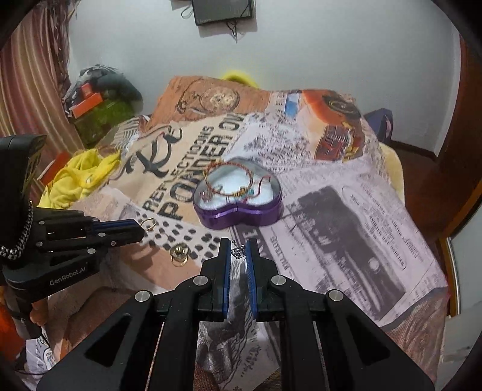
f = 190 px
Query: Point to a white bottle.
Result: I don't see the white bottle anywhere in the frame.
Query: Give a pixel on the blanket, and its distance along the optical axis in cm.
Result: (346,210), 19.3 centimeters
